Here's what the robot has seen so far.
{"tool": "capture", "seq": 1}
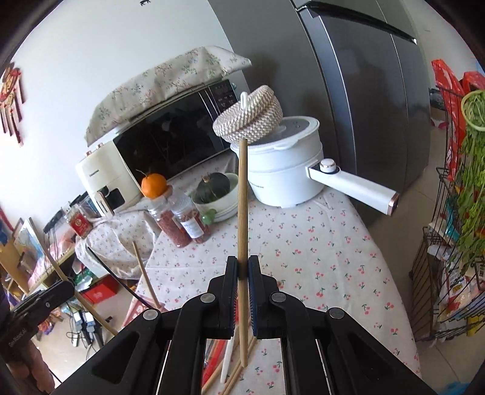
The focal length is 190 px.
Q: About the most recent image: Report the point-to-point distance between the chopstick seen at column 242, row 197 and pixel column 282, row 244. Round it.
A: Just about 11 inches.
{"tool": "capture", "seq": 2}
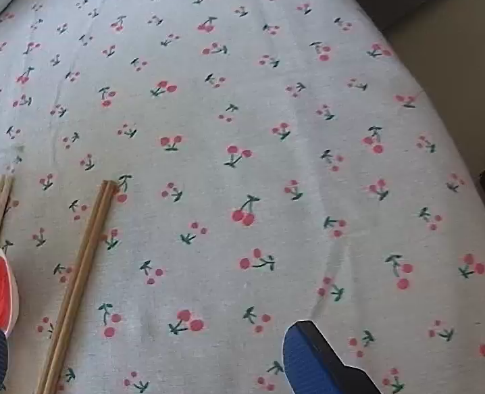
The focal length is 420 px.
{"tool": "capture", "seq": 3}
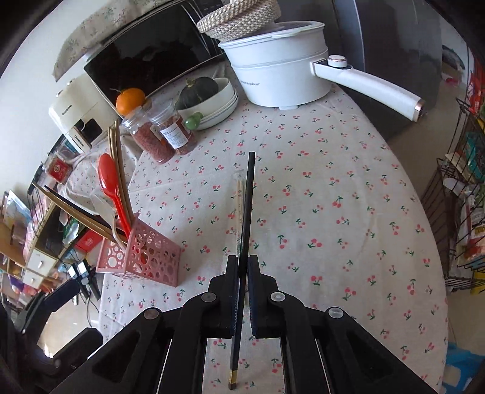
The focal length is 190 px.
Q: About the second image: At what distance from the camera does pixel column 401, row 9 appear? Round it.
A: Maybe 25 inches.
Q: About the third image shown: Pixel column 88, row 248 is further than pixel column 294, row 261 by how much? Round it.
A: Roughly 26 inches farther from the camera.
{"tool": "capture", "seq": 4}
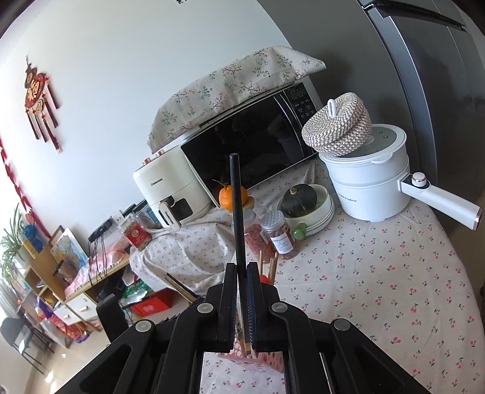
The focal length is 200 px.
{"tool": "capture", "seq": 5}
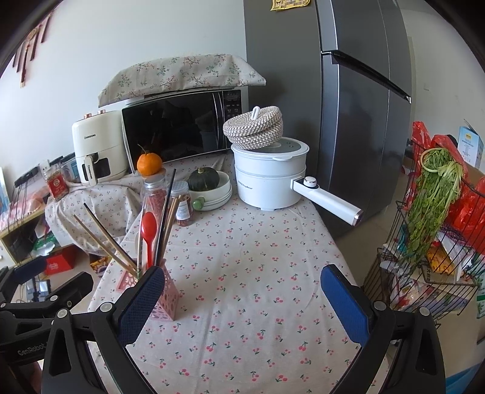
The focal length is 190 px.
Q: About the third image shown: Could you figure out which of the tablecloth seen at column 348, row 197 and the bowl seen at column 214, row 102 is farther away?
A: The farther one is the bowl.
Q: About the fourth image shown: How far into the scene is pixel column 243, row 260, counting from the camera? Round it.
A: Maybe 5 inches.
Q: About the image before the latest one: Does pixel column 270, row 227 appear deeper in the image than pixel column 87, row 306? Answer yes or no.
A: No
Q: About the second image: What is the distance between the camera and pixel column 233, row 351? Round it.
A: The depth is 7 inches.
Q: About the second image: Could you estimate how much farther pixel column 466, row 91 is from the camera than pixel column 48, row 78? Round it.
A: It's 13 inches deeper.
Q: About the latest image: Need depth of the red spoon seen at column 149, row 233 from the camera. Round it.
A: Roughly 10 inches from the viewpoint.
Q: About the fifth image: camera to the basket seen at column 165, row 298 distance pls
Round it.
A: Somewhere near 11 inches.
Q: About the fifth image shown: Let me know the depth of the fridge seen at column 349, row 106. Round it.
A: 18 inches from the camera.
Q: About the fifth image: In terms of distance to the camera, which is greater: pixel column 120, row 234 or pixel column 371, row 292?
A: Pixel column 120, row 234 is further.
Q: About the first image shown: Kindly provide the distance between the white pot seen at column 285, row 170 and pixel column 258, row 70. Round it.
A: They're about 22 inches apart.
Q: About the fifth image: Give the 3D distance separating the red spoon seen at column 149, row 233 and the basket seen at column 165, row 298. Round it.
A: About 5 inches, straight-line.
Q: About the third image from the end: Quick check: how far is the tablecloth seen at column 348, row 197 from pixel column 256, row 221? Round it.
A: 5 inches
